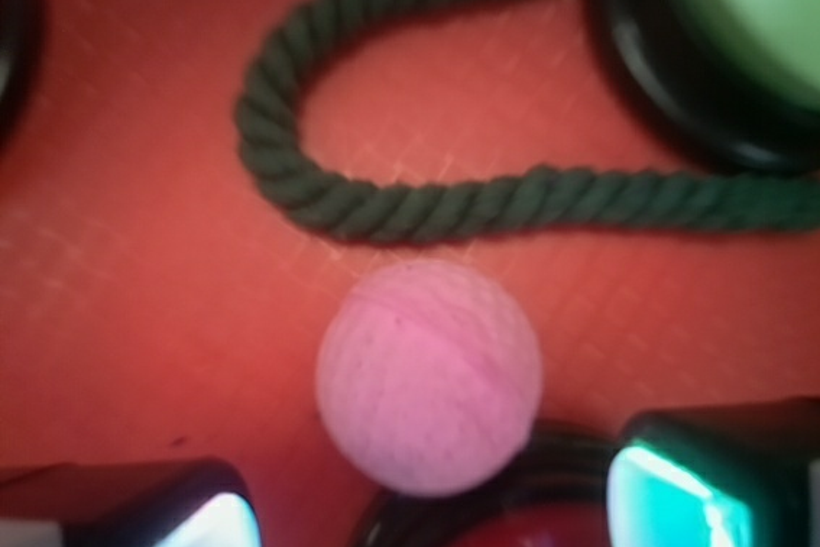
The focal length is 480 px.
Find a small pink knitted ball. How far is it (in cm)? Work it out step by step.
Pixel: (431, 366)
Opposite edges: (400, 491), (457, 265)
Apparent size = sqrt((457 - 400)**2 + (491 - 265)**2) = 233 px
Physical size ~ 3.9 cm
Distance = focal length * physical size / apparent size = 480 * 3.9 / 233 = 8.0 cm
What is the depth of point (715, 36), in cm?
9.0
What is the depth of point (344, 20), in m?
0.100
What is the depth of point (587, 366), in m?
0.112
